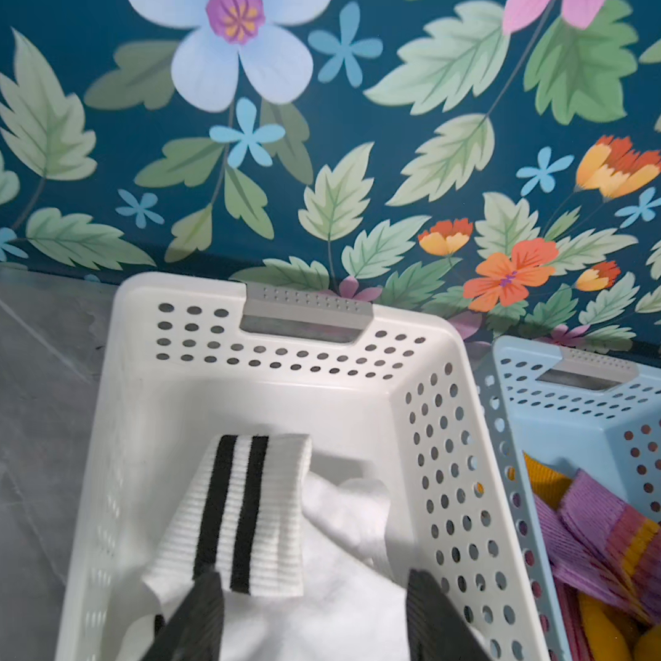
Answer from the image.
Distance from the end of the fingers to the blue basket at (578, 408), please.
(1) 35.7 centimetres (2) 17.3 centimetres
Answer: 1
